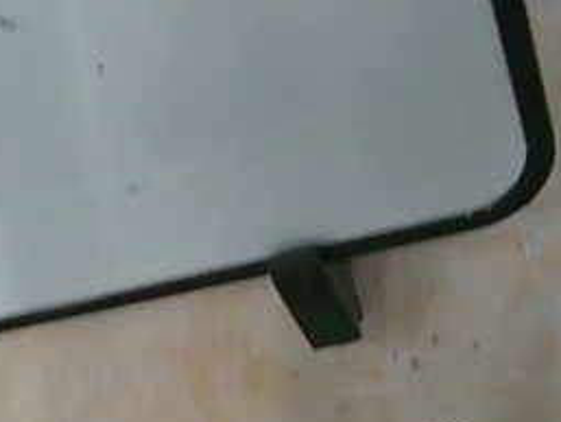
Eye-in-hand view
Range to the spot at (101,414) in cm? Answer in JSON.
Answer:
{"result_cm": 26.6}
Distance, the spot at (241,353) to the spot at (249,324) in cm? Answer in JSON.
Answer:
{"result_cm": 0.8}
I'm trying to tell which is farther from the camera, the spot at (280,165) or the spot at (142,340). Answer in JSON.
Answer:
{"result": "spot at (142,340)"}
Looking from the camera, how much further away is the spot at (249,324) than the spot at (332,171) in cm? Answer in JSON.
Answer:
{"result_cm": 5.0}
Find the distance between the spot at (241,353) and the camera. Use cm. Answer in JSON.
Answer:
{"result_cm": 25.7}
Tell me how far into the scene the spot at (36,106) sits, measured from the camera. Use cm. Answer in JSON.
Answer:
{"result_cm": 19.5}
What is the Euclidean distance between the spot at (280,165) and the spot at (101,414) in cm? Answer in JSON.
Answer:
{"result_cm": 10.4}
